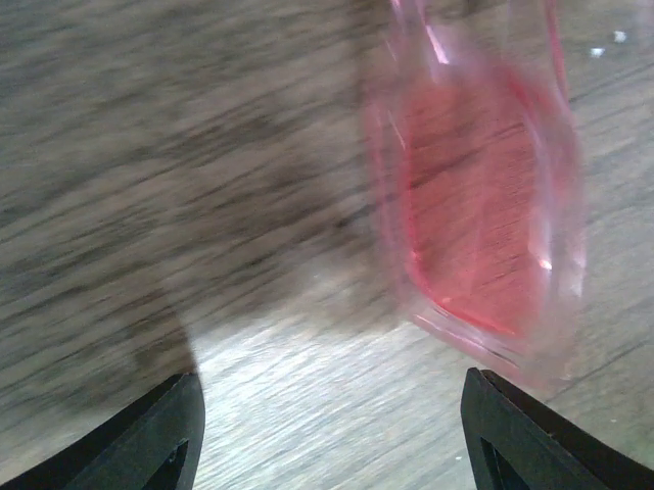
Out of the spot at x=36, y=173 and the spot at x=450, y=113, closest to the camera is the spot at x=36, y=173.
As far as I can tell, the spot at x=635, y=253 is 137 mm from the camera.
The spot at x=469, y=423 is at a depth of 91 mm.
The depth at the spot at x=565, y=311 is 134 mm.
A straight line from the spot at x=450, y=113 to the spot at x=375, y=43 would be 25 mm long.
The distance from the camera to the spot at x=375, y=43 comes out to 84 mm.
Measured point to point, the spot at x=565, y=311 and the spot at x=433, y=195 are 72 mm apart.
